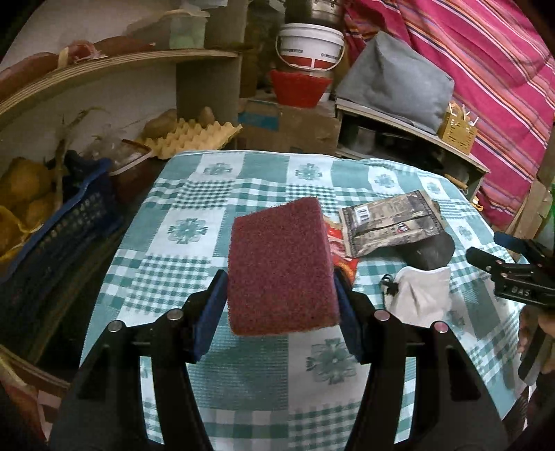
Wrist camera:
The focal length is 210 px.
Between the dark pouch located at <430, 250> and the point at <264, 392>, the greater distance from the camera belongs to the dark pouch located at <430, 250>.
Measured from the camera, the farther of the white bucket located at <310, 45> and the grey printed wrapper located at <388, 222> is the white bucket.
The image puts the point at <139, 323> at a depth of 5.8 in.
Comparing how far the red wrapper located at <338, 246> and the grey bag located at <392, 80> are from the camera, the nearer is the red wrapper.
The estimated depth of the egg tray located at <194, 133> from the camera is 23.6 in.
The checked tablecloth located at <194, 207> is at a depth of 10.7 in.
